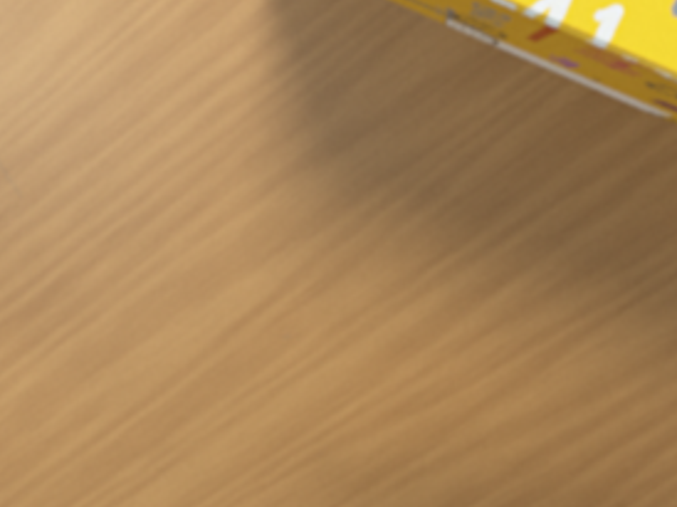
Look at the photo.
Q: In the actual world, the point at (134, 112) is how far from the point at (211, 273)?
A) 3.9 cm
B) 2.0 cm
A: A) 3.9 cm
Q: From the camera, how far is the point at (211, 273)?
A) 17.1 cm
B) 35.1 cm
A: A) 17.1 cm
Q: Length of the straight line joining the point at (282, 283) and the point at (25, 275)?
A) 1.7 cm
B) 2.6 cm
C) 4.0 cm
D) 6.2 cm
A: D) 6.2 cm
